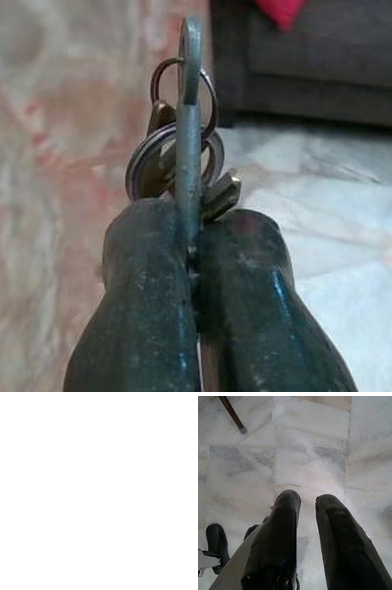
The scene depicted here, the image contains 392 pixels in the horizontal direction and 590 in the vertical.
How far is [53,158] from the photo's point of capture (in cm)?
40.0

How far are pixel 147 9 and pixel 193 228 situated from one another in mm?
543

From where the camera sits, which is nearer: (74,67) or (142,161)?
(142,161)

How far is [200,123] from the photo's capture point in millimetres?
104

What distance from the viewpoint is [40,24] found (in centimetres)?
36.8

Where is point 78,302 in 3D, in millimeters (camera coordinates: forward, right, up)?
(459, -111, -100)

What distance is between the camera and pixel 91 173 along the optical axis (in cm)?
47.0

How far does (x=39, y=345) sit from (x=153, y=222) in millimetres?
354

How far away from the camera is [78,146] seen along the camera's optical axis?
1.439 feet

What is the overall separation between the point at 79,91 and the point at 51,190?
9.6 cm

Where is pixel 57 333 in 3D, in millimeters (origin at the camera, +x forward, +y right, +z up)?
(426, -122, -121)

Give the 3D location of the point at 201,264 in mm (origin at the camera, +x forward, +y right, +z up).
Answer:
(86, 1, -12)

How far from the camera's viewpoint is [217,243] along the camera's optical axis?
0.282 feet

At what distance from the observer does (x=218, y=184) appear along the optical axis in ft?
0.326

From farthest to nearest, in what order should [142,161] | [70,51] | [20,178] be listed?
1. [70,51]
2. [20,178]
3. [142,161]

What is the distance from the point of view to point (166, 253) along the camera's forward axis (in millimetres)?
78

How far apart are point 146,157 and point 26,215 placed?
27.7 centimetres

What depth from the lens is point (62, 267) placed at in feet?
1.395

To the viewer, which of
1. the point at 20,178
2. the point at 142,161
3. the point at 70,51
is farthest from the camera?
the point at 70,51

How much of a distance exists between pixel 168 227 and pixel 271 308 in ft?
0.088

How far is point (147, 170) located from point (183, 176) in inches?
0.79
